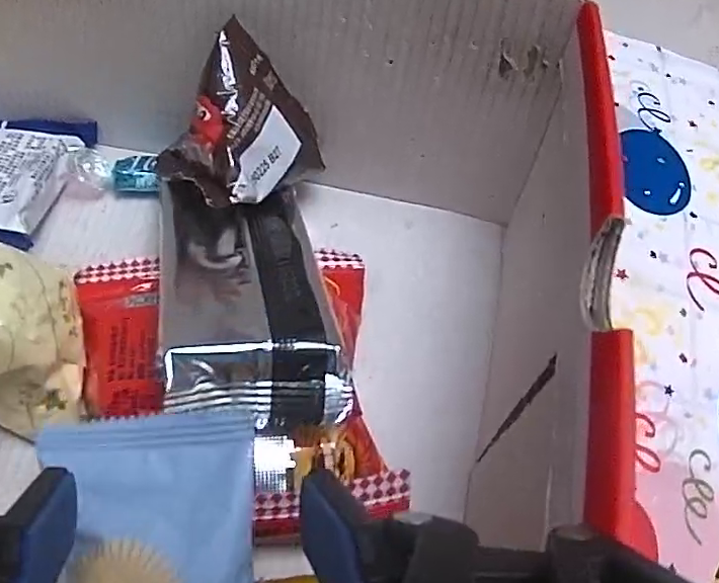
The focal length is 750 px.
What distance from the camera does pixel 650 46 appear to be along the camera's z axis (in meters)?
0.383

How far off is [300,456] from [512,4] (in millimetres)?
146

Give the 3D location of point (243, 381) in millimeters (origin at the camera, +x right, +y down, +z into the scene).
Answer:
(-29, 22, 186)

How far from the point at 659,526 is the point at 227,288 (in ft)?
0.540

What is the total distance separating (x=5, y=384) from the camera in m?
0.199

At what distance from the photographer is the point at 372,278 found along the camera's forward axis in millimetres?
273

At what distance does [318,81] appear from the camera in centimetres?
25.3

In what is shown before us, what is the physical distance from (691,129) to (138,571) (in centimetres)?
32.3

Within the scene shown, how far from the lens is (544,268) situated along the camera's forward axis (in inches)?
8.24

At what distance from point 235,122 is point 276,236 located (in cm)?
3.8

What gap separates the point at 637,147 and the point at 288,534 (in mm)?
241

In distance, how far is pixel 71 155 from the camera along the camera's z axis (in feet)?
0.886

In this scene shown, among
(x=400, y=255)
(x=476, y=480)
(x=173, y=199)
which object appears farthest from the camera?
(x=400, y=255)

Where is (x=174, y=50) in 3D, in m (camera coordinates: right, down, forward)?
(-0.062, -0.086, 0.251)

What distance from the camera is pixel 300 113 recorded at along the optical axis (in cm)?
25.5

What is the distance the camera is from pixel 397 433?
0.792 ft

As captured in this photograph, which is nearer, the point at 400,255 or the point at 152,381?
the point at 152,381

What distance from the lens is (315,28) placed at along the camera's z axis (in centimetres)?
23.6

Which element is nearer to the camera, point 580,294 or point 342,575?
point 342,575

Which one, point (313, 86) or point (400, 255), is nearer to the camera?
point (313, 86)

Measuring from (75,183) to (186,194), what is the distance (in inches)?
2.44

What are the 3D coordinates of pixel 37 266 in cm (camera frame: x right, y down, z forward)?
(-9.2, -0.8, 20.4)

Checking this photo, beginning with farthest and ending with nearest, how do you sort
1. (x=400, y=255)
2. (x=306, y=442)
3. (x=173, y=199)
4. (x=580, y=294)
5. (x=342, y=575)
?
1. (x=400, y=255)
2. (x=173, y=199)
3. (x=306, y=442)
4. (x=580, y=294)
5. (x=342, y=575)
